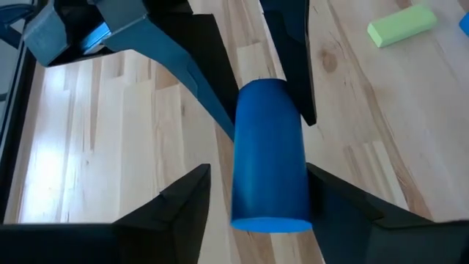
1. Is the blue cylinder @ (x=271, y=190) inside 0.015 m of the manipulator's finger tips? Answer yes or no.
No
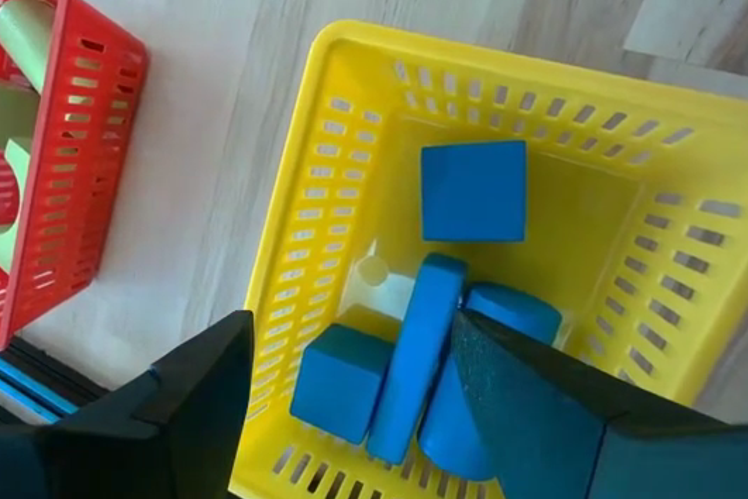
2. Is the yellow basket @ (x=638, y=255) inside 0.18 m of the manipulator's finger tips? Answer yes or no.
Yes
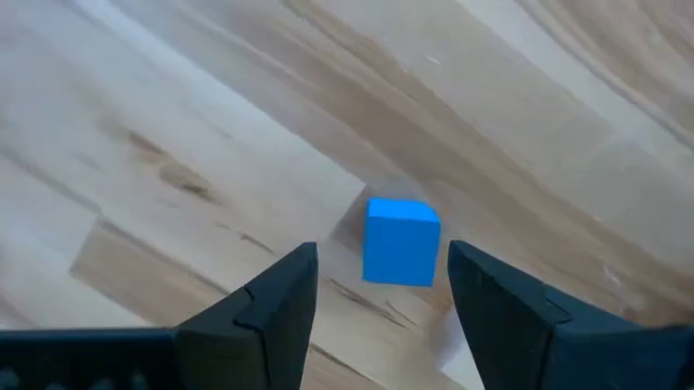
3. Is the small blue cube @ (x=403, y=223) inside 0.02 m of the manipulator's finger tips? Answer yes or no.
No
